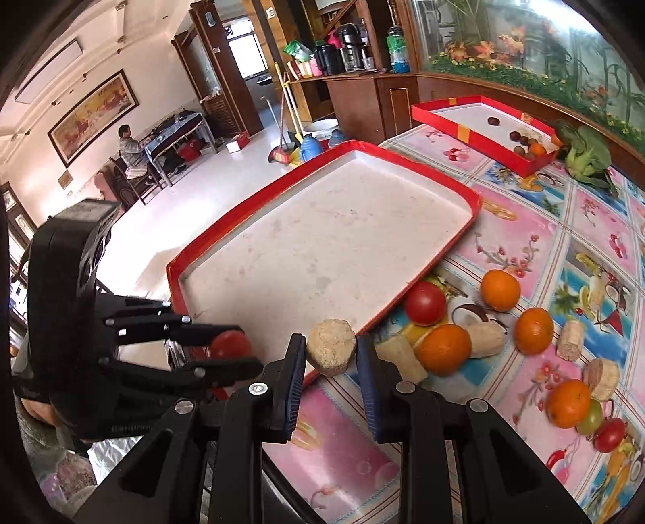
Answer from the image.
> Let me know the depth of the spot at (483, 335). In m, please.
about 0.141 metres
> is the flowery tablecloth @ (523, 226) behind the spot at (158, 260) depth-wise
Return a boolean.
false
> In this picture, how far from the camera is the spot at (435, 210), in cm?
about 24.7 centimetres
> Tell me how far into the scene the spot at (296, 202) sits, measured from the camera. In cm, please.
about 29.5 centimetres
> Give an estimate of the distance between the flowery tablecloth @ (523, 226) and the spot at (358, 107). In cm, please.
about 148.7 centimetres
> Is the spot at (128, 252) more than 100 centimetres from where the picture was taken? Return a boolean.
true
